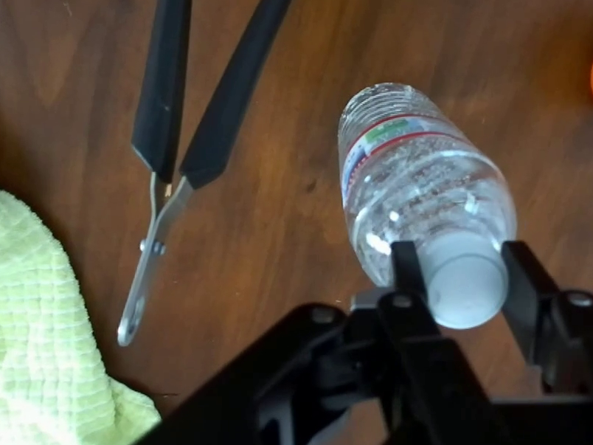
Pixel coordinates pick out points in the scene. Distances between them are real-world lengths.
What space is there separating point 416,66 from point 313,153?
0.267 ft

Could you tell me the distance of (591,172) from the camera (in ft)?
1.09

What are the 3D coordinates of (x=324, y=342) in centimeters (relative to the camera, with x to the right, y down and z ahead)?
(0.6, 2.5, 11.2)

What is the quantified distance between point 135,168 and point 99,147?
0.02 meters

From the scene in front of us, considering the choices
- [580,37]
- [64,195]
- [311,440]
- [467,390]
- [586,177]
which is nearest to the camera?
[467,390]

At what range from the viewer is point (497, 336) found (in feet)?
1.27

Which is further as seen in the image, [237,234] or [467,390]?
[237,234]

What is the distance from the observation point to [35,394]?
0.39m

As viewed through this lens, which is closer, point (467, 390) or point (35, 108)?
point (467, 390)

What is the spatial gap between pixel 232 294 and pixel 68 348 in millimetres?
112

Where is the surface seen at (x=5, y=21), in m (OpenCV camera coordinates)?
(-0.158, -0.110, 0.318)

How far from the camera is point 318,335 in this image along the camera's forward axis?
11.2cm

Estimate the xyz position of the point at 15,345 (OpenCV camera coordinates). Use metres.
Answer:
(-0.184, 0.081, 0.384)

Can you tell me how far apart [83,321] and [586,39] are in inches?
14.49

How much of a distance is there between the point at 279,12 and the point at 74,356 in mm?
293

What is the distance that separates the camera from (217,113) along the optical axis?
0.18m

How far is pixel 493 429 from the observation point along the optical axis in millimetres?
75

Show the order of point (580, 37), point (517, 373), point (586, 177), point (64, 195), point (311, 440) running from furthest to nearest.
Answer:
1. point (517, 373)
2. point (64, 195)
3. point (586, 177)
4. point (580, 37)
5. point (311, 440)

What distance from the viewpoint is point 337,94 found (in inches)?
12.70

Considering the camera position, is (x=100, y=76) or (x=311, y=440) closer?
(x=311, y=440)

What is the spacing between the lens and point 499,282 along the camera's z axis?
154mm

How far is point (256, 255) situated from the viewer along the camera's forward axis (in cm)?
36.9

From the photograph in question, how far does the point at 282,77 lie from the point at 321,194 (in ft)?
0.25
